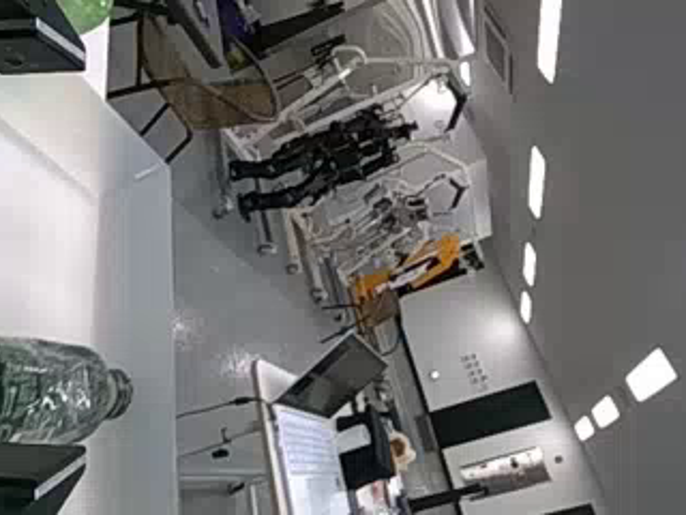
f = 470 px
What's the depth of point (26,440) in this frame? Answer in cm.
24.7
What is the distance between the camera and point (337,271)? Answer in cm.
548.7
Which one is less deep in the scene, point (46,149) or point (110,374)?
point (110,374)
How much farther off is point (299,329) than point (374,144)? Answer in cm.
71.1
camera to point (91,258) distance pls
Answer in cm.
43.5
